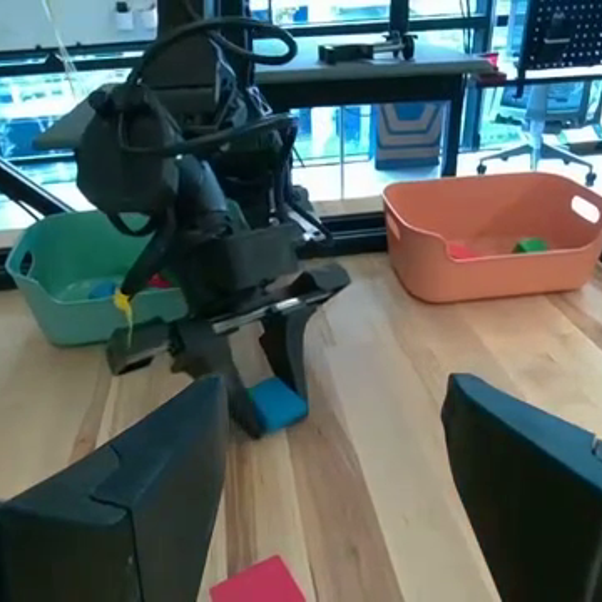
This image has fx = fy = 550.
Question: In the real world, how wide is the blue block seen at (281, 408) in inches? Tell me briefly.
Answer: About 1.2 in across.

Question: the depth at the blue block seen at (281, 408) in inches? Tell me briefly.
Answer: Approximately 14.6 in.

